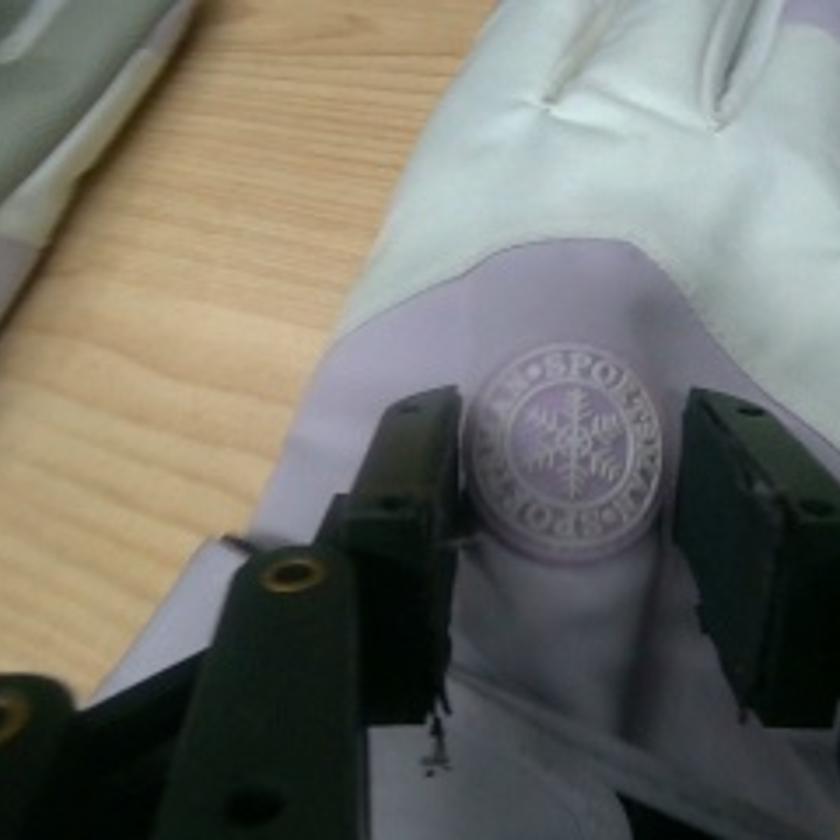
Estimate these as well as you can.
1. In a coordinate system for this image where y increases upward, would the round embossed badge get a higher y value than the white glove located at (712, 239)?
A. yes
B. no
B. no
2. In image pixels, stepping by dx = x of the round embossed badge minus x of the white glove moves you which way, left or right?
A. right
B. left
B. left
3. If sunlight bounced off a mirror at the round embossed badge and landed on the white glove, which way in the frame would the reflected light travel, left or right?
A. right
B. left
A. right
